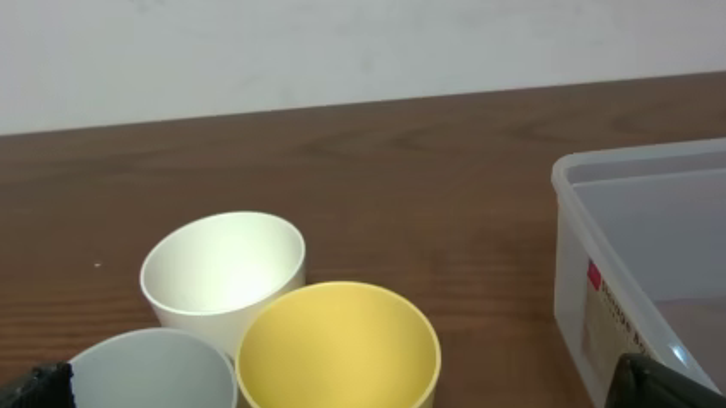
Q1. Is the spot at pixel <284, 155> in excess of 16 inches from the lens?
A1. Yes

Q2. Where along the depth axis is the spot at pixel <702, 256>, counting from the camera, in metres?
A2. Looks like 0.327 metres.

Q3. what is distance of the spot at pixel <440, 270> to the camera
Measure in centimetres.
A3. I'd estimate 37.6 centimetres.

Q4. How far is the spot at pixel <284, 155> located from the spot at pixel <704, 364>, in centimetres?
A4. Just about 36.2 centimetres.

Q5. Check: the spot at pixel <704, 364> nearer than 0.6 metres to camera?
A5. Yes

